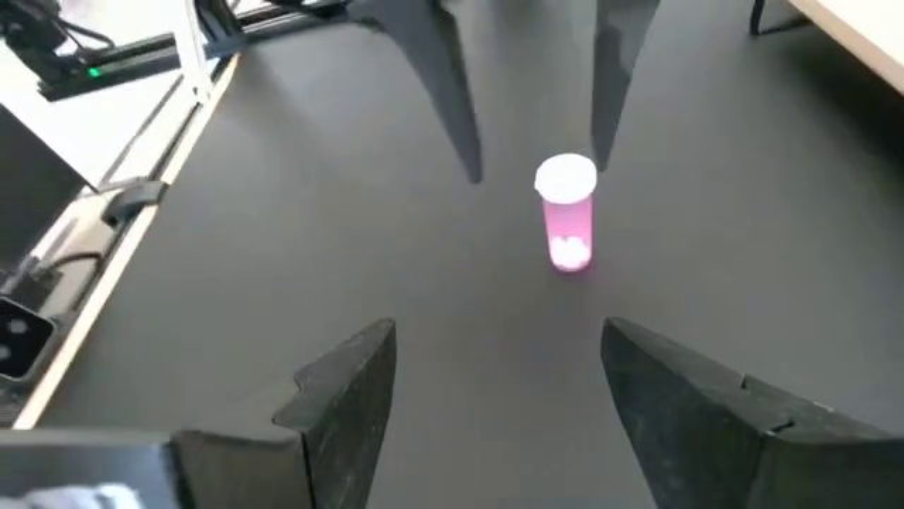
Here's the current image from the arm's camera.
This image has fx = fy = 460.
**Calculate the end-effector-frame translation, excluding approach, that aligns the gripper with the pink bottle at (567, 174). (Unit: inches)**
1.6 right / 0.7 up

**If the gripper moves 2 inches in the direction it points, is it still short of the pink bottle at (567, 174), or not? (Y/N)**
Y

